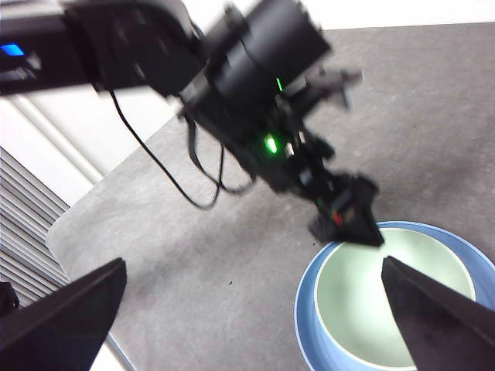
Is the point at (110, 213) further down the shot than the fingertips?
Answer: no
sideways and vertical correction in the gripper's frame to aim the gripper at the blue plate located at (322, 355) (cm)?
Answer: 6.8 centimeters right / 21.5 centimeters down
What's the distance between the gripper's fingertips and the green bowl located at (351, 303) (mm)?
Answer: 279 millimeters
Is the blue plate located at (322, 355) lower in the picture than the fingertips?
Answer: yes
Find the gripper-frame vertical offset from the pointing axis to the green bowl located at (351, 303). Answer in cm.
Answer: 17.6 centimeters down
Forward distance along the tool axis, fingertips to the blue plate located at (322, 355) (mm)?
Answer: 162 millimeters
